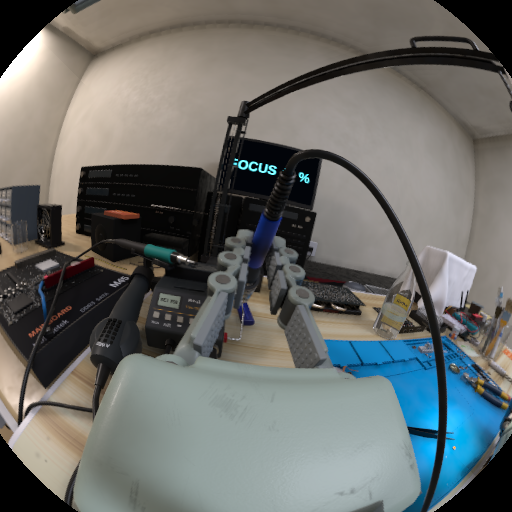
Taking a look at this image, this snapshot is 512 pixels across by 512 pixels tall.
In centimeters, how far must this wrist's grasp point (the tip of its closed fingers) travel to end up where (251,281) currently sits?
6.1

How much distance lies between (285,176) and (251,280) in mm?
130

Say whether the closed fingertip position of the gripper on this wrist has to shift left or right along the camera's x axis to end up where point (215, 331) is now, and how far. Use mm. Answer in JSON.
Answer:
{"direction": "left", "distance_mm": 20}

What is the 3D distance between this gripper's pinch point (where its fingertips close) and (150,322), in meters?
0.148

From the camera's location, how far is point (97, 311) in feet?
0.619

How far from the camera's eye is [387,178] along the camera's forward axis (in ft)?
3.185

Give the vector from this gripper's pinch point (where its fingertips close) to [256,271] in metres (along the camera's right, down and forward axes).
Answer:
(-0.002, 0.016, 0.035)

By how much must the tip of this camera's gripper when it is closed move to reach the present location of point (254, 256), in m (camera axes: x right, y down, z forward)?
(-0.004, 0.001, 0.009)

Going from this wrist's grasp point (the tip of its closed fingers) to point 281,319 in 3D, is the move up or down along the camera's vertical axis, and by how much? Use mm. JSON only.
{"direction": "down", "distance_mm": 37}

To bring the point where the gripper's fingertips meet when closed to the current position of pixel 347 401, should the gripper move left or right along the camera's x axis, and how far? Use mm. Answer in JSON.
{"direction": "right", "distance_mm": 21}

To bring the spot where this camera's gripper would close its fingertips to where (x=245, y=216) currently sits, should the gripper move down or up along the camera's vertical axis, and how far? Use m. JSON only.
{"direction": "up", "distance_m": 0.118}

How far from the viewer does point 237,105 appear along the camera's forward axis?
0.875 m

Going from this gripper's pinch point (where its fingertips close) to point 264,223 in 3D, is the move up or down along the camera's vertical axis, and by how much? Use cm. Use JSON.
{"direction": "up", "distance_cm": 2.0}

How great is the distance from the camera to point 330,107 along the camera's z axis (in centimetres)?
86.4

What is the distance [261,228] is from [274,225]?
10mm

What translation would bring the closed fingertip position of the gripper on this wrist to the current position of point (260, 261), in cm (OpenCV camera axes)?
(0.1, 0.6, 1.6)

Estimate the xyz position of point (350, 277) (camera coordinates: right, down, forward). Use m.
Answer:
(0.495, 0.113, 0.896)

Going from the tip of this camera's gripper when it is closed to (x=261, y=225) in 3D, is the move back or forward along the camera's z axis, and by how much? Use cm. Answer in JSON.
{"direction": "back", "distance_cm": 2.4}

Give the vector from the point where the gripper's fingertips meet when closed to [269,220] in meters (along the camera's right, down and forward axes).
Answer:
(0.006, -0.022, -0.031)
